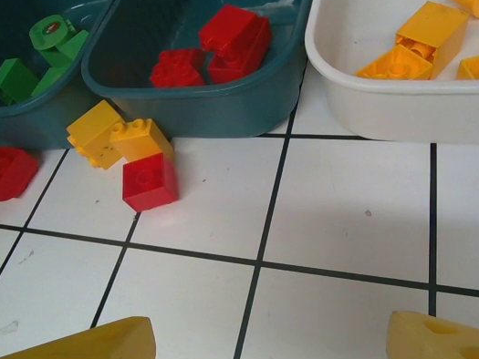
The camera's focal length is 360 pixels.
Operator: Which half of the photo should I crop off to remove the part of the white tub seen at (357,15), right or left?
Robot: Right
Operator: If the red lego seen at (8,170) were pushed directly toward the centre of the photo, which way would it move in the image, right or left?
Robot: Right
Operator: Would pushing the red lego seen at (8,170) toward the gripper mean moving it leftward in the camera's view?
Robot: No
